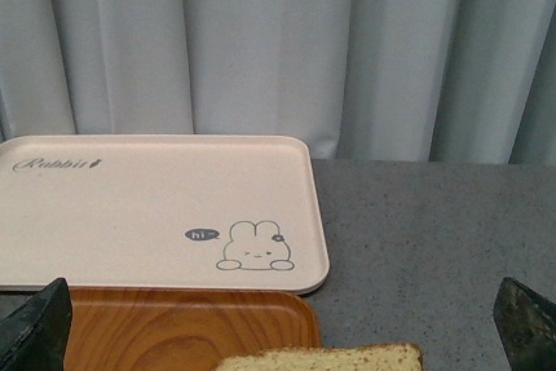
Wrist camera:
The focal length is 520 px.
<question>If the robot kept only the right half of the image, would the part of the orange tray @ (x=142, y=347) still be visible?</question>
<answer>no</answer>
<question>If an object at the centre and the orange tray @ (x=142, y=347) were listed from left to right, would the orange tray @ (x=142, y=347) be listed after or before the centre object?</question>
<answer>before</answer>
